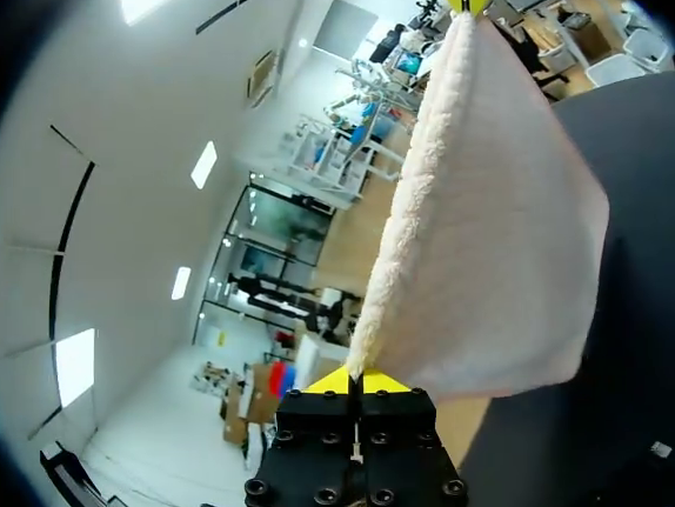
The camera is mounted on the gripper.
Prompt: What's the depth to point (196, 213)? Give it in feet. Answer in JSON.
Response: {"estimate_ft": 9.6}

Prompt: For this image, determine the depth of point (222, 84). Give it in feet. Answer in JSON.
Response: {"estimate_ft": 6.5}

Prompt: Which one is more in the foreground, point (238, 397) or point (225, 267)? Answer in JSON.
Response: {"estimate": "point (238, 397)"}

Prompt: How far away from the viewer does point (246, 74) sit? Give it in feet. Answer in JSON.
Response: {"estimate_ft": 7.6}

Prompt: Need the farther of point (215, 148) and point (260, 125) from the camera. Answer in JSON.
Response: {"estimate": "point (260, 125)"}

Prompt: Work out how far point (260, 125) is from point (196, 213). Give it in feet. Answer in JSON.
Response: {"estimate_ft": 5.4}

